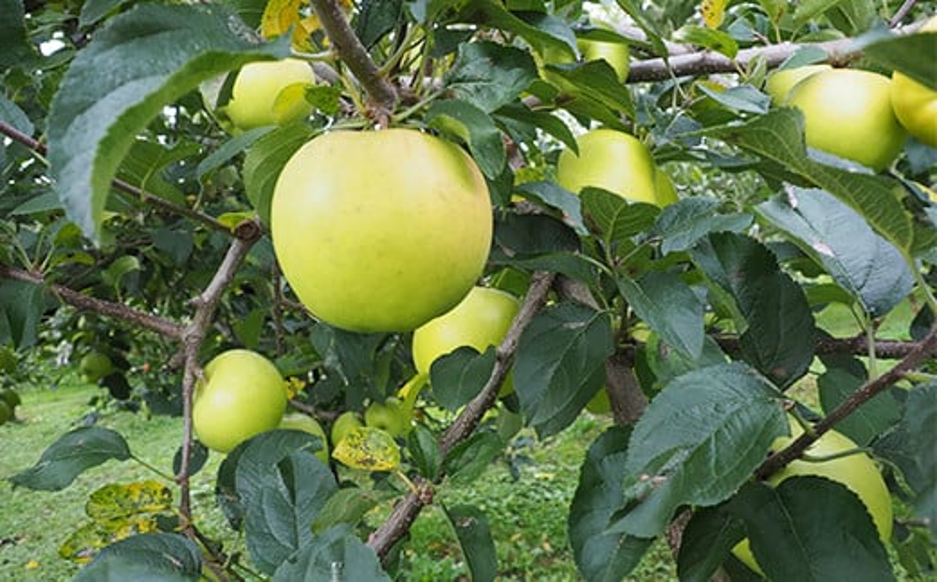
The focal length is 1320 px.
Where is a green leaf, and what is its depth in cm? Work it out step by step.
Position in the image: (804, 170)
Endpoints: (714, 128), (912, 229)
Size in the image = √((912 − 714)² + (229 − 128)²) = 222 px
True size ≈ 9.1 cm
Distance = focal length × true size / size in the image = 1320 × 9.1 / 222 = 54.1 cm
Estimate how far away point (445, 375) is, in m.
0.77
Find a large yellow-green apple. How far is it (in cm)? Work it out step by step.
Position in the image: (381, 227)
Endpoints: (271, 227), (491, 227)
Size in the image = 491 − 271 = 220 px
True size ≈ 9.7 cm
Distance = focal length × true size / size in the image = 1320 × 9.7 / 220 = 58.2 cm
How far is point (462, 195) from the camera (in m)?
0.59
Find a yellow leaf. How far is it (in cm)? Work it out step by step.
Position in the image: (368, 449)
Endpoints: (336, 447), (399, 453)
Size in the image = √((399 − 336)² + (453 − 447)²) = 63 px
True size ≈ 3.6 cm
Distance = focal length × true size / size in the image = 1320 × 3.6 / 63 = 75.4 cm
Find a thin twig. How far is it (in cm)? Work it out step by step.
Position in the image: (465, 417)
Endpoints: (379, 554), (552, 276)
Size in the image = √((552 − 379)² + (554 − 276)²) = 327 px
True size ≈ 19.3 cm
Distance = focal length × true size / size in the image = 1320 × 19.3 / 327 = 77.9 cm
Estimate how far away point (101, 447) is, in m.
0.87
